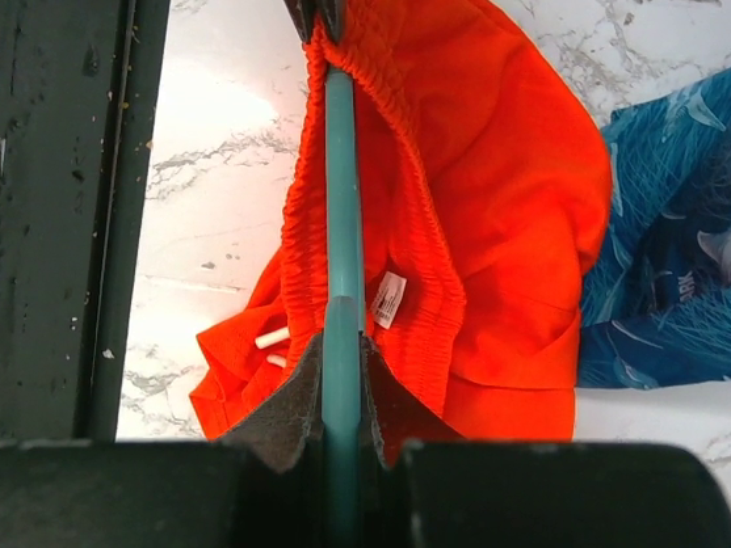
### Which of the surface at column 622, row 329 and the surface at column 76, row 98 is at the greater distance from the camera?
surface at column 76, row 98

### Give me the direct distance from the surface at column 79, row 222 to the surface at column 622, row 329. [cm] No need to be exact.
33

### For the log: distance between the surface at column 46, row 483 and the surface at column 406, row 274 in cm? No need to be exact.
27

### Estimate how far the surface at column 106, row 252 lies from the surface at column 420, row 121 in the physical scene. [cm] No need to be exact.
22

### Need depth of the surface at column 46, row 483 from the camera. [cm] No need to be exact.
3

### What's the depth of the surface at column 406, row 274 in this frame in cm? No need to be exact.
30

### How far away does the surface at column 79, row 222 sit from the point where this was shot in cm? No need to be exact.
33

